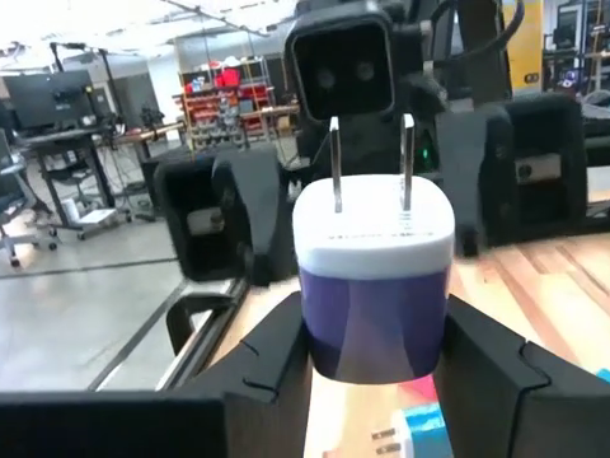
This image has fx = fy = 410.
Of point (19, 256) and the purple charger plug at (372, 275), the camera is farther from point (19, 256).
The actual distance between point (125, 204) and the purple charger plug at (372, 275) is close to 4.69 m.
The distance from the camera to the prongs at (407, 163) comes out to 0.08 m.
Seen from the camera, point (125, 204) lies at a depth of 4.37 m.
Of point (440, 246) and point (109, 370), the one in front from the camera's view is point (440, 246).
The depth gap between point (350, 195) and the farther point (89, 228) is 3.91 m.
